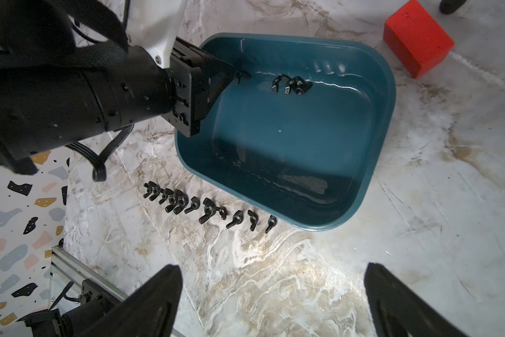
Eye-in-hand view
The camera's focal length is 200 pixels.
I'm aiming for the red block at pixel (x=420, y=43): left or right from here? right
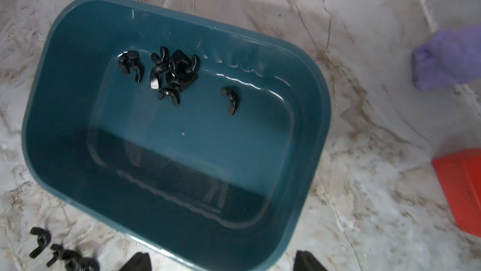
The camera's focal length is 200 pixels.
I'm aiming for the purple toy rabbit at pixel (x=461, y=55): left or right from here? right
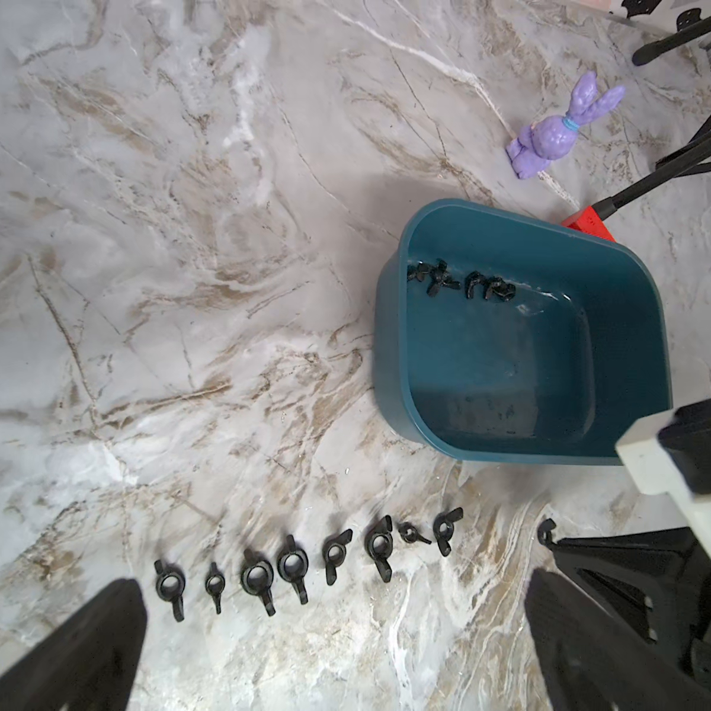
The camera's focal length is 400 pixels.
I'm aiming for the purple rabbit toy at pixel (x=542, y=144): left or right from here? right
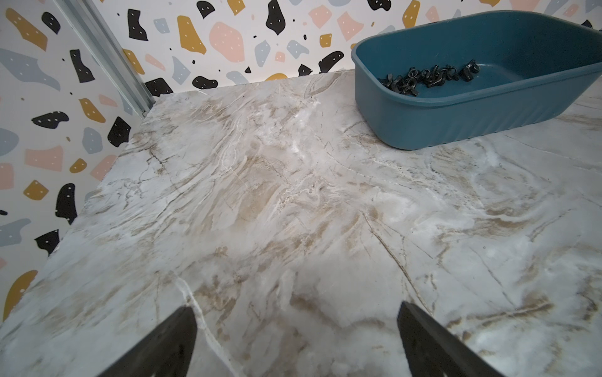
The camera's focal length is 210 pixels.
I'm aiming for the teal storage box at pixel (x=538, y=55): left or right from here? right
